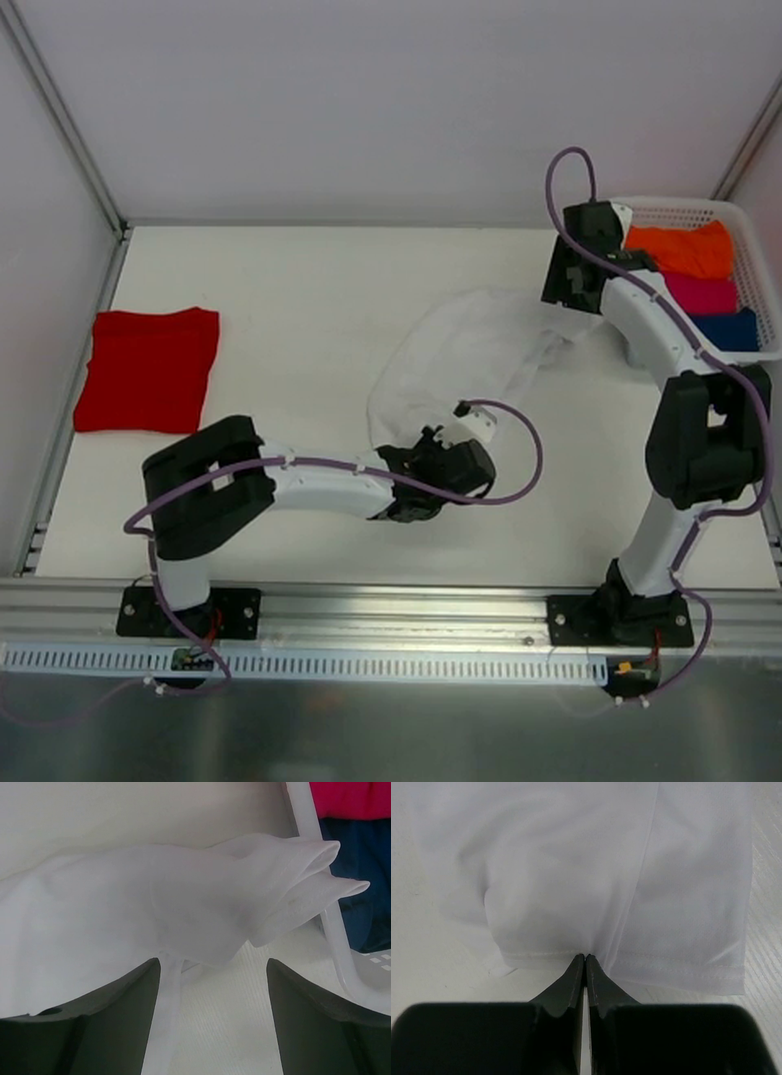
Gripper needs to go left or right to reach the bunched sleeve @ (292, 888)? Answer in a sentence.
It's right for the bunched sleeve @ (292, 888).

Does the TCP fall short of the bunched sleeve @ (292, 888) after 4 centimetres along its heading? Reply YES or NO.
NO.

